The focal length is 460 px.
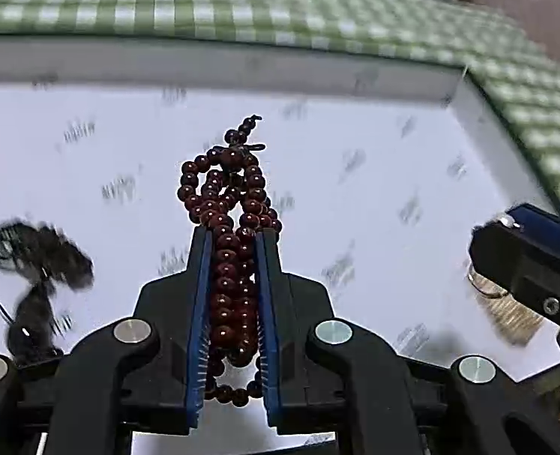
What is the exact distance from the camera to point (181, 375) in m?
0.077

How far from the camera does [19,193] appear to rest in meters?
0.187

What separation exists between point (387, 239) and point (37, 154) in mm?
178

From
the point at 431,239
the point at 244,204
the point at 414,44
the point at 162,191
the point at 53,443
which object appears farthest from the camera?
the point at 414,44

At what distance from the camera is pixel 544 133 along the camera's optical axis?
13.25 inches

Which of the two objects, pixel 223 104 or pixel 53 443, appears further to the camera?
pixel 223 104

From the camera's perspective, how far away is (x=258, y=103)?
264 millimetres

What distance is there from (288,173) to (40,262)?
12.9 centimetres

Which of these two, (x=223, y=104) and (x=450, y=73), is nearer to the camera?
(x=223, y=104)

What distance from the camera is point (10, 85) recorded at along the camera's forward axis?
221mm

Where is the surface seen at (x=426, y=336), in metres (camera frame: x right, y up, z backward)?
(0.066, -0.051, -0.200)

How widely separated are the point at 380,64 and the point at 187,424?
0.261 metres

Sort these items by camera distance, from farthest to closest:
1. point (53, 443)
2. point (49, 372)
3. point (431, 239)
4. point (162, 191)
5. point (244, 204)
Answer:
point (431, 239), point (162, 191), point (244, 204), point (49, 372), point (53, 443)

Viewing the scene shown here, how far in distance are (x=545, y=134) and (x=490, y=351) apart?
0.224 meters

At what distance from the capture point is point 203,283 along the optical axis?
99 millimetres

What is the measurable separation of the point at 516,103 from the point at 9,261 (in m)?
0.386

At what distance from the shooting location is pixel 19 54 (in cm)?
21.2

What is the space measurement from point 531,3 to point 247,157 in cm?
170.3

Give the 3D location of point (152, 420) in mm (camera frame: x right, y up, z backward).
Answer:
(-20, -34, -72)

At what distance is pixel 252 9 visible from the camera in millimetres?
312

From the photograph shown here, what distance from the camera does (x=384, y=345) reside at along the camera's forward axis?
82mm

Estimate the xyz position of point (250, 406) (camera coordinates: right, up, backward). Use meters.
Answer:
(-0.009, -0.068, -0.164)

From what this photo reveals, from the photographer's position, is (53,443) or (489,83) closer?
(53,443)
